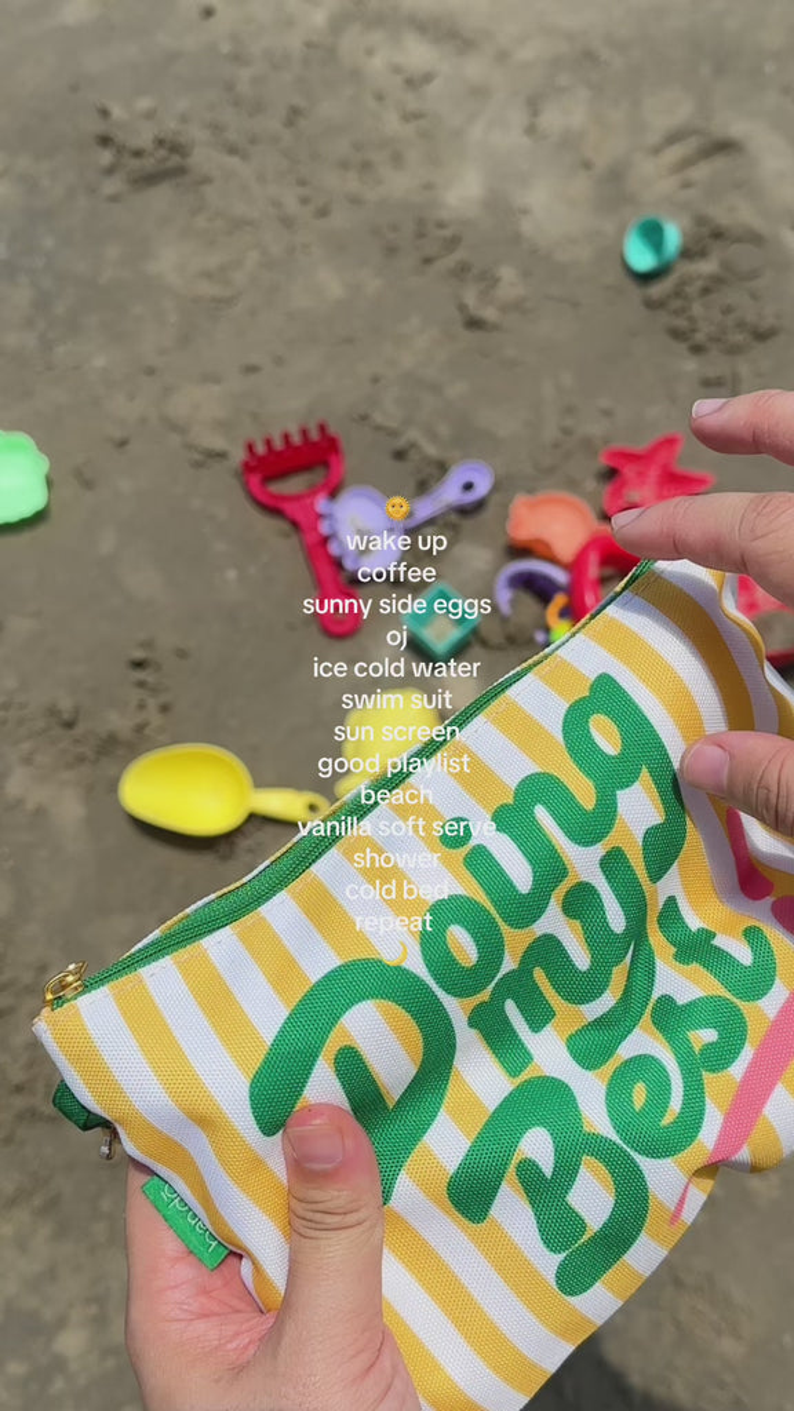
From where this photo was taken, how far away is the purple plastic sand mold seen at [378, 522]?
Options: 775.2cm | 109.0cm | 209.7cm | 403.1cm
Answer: 109.0cm
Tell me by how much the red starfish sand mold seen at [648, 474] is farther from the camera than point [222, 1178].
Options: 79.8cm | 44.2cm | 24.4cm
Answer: 44.2cm
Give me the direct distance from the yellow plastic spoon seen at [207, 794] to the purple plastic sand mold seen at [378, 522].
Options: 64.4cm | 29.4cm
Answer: 29.4cm
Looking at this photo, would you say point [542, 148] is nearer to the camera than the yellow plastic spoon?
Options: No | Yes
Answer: No
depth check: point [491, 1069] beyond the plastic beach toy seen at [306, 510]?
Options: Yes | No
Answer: No
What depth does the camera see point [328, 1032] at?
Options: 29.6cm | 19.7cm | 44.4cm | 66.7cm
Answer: 66.7cm
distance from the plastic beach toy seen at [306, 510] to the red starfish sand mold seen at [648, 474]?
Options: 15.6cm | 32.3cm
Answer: 32.3cm
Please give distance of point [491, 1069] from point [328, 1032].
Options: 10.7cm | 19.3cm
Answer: 10.7cm
